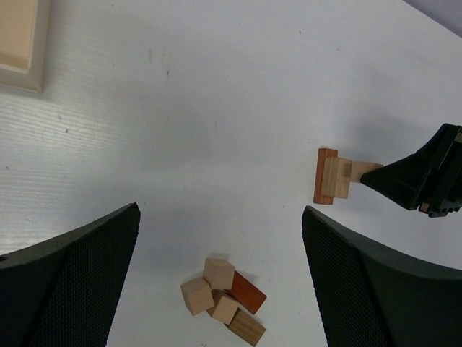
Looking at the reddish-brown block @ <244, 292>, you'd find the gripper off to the left in this shot.
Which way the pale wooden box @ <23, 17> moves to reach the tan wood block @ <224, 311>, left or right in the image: right.
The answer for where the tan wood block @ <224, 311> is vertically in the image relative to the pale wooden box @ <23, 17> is down.
